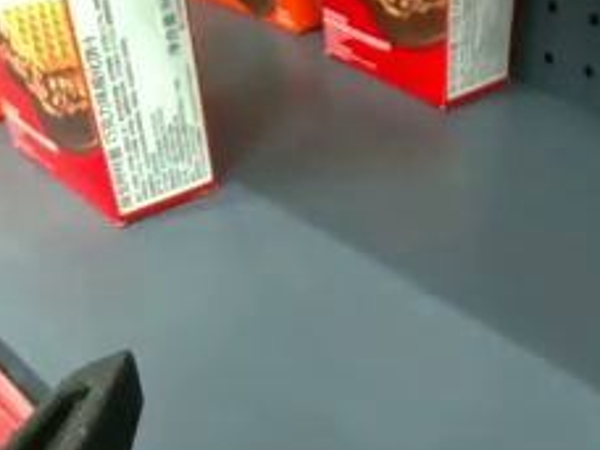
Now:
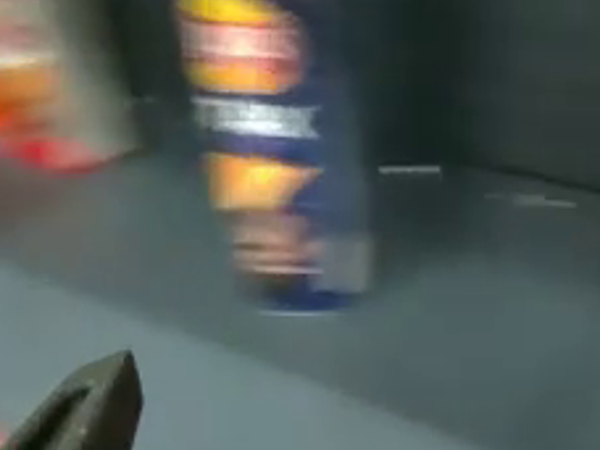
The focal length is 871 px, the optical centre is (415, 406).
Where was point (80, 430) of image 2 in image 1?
on the gripper
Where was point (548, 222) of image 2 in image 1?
out of view
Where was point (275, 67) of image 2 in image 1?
out of view
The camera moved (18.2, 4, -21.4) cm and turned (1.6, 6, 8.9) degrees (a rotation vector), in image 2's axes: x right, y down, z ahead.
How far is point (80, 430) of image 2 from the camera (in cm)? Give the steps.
Match in image 1: it moves with the camera, so can't triangulate
Estimated depth ≈ 10.4 cm
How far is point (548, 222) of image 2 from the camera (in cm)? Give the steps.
Match in image 1: out of view, so can't triangulate
Estimated depth ≈ 53.3 cm
